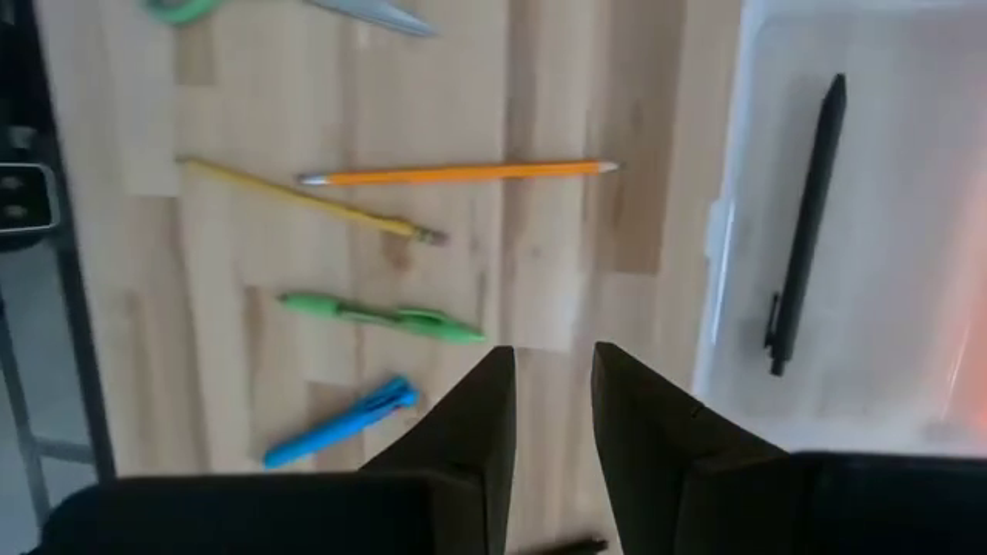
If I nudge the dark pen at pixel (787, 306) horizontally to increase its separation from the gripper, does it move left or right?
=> Right
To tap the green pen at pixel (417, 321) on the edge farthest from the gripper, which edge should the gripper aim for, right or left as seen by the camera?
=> Left
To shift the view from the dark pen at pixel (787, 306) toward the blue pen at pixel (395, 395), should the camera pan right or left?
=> Left
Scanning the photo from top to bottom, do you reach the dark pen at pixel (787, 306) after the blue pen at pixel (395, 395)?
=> No
